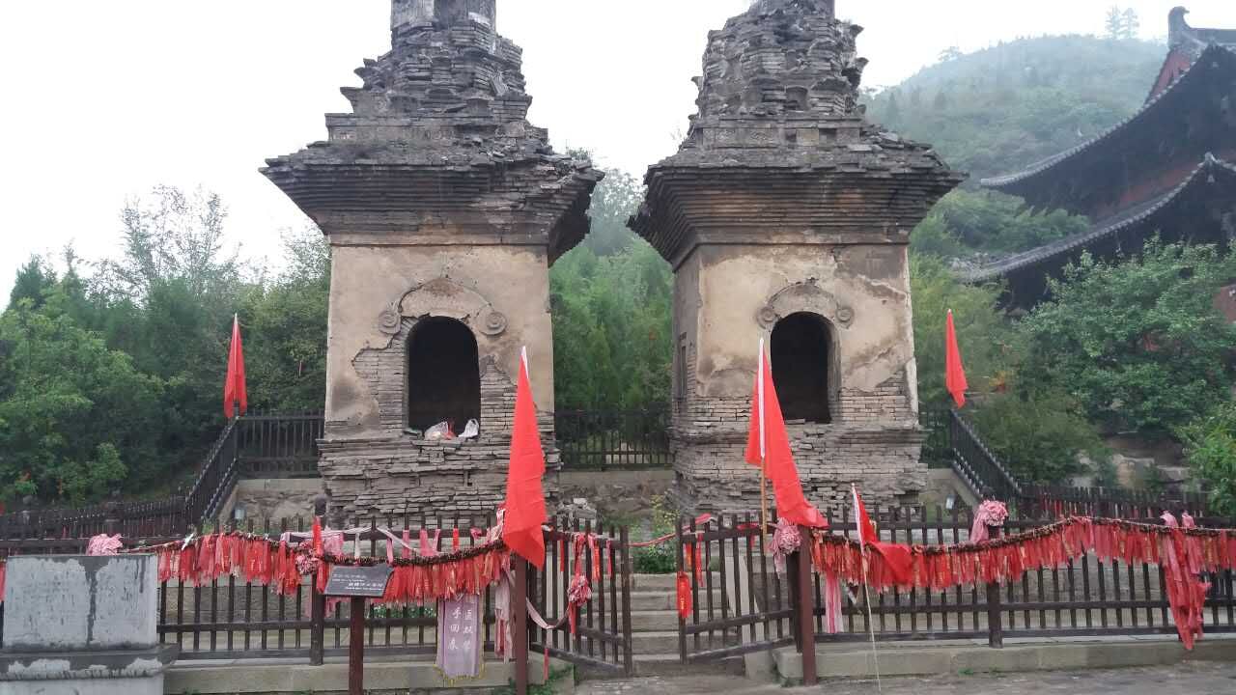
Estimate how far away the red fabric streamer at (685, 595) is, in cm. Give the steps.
Opposite edges: (683, 571), (685, 619)
Real span: about 37.5 cm
Span in pixels = sqrt((685 - 683)^2 + (619 - 571)^2) = 48 px
Focal length: about 870 px
Distance from the camera = focal length * real span / span in pixels = 870 * 37.5 / 48 = 679.7 cm
